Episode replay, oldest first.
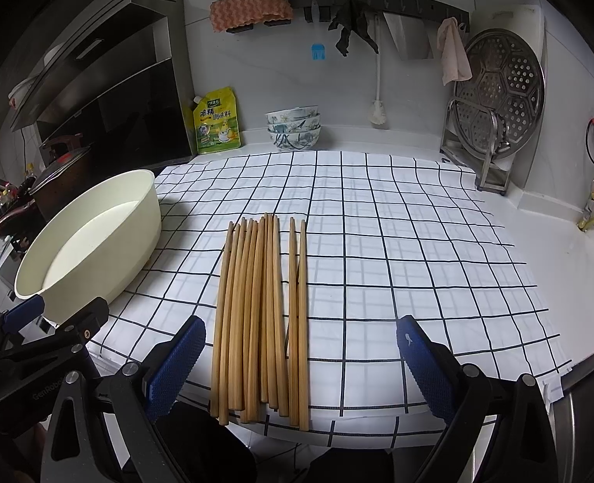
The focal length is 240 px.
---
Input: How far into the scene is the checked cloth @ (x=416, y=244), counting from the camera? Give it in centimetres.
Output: 26.3 centimetres
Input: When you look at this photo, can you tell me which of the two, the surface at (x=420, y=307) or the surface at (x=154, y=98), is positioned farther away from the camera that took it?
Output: the surface at (x=154, y=98)
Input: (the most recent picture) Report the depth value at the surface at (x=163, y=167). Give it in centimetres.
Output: 58.3 centimetres
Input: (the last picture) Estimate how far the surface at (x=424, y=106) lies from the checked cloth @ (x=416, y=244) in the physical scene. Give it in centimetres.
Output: 45.2 centimetres
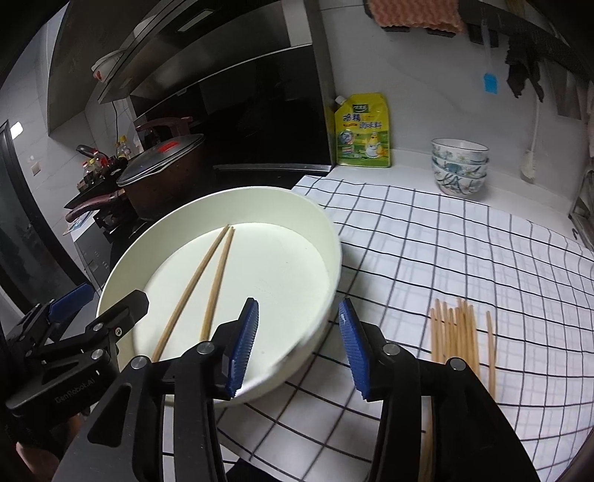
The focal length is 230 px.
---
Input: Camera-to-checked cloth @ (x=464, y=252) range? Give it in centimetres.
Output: 25.9 centimetres
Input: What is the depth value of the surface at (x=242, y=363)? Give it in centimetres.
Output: 7.8 centimetres
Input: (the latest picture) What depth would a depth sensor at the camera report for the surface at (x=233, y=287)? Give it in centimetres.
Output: 25.6 centimetres
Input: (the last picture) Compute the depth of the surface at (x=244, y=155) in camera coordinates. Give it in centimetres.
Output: 59.2 centimetres
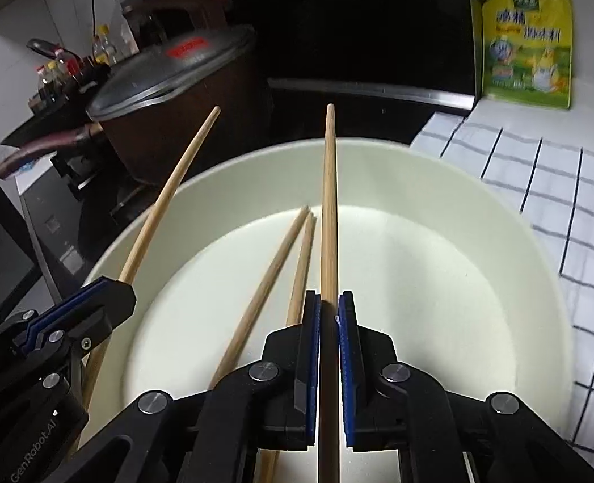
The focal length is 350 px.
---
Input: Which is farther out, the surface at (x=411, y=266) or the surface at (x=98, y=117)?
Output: the surface at (x=98, y=117)
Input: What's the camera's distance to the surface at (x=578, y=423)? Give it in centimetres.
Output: 13.6 centimetres
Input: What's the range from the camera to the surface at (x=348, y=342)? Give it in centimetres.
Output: 9.0 centimetres
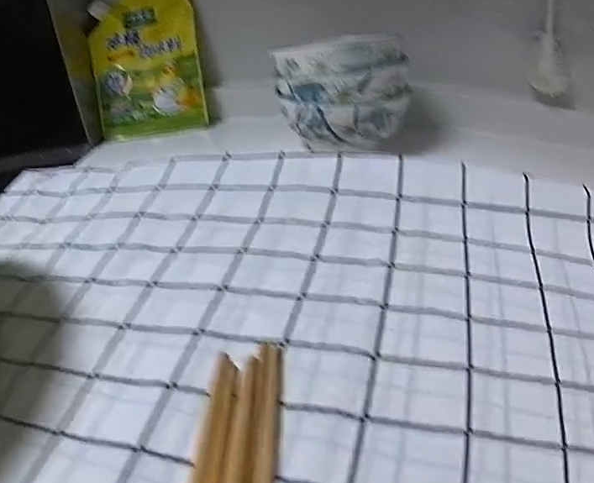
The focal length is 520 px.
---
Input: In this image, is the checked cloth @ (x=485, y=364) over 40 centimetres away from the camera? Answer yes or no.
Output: no
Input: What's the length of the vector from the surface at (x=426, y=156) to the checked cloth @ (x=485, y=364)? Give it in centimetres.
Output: 25.9 centimetres
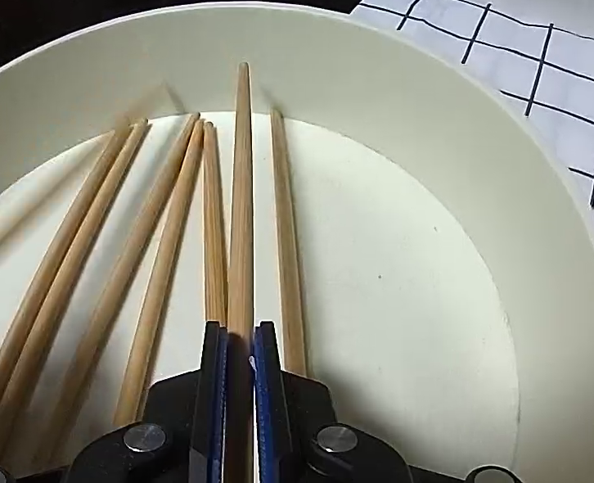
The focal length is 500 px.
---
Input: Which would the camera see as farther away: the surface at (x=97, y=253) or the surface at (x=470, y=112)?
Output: the surface at (x=97, y=253)
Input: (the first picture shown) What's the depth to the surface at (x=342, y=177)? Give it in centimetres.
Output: 40.4 centimetres
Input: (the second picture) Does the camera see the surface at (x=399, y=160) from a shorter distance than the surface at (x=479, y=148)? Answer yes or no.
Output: no
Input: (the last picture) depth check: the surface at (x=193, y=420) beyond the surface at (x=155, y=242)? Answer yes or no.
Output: no
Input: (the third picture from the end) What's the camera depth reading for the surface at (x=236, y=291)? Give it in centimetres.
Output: 25.4 centimetres
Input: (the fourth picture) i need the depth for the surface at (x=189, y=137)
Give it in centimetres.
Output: 54.5 centimetres
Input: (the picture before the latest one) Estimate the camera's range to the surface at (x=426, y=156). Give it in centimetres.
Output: 46.0 centimetres
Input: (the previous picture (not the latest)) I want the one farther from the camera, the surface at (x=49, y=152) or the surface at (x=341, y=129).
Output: the surface at (x=49, y=152)
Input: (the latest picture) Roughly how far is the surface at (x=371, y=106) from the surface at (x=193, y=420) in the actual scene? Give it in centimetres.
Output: 15.4 centimetres
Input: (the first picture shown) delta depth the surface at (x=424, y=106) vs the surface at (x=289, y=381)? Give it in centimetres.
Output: 32.3 centimetres
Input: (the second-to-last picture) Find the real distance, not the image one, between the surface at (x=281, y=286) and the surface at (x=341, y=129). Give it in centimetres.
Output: 17.5 centimetres
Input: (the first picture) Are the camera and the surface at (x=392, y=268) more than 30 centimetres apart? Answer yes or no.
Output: no
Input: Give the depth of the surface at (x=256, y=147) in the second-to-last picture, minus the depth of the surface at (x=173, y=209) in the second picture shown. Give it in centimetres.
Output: 15.3 centimetres
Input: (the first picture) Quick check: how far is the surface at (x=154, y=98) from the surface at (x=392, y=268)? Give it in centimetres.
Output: 66.4 centimetres
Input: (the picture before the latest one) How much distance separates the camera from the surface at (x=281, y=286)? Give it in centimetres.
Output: 30.2 centimetres
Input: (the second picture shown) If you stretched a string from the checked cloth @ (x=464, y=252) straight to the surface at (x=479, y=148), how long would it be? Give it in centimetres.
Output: 24.6 centimetres
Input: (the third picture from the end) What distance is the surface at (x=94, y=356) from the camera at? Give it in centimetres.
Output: 12.8 centimetres
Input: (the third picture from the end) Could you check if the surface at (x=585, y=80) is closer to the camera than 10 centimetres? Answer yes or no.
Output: no
